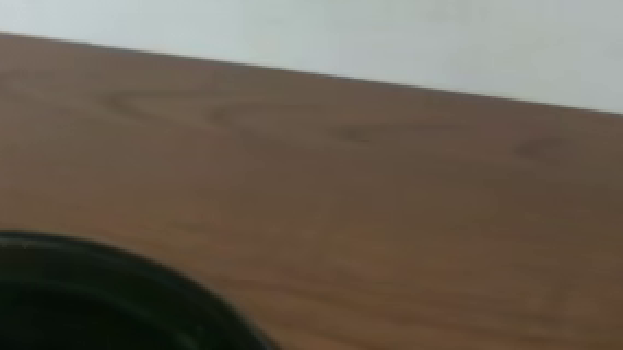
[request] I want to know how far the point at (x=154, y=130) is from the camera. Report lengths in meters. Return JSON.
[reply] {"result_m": 0.535}
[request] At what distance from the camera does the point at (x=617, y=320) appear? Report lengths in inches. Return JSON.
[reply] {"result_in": 14.0}
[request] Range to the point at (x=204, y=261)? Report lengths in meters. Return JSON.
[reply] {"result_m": 0.402}
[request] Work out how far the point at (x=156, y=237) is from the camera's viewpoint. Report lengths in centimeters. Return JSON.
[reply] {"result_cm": 42.1}
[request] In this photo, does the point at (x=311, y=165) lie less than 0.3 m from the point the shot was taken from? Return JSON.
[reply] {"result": false}
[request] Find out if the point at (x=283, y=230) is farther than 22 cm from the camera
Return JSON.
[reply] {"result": true}
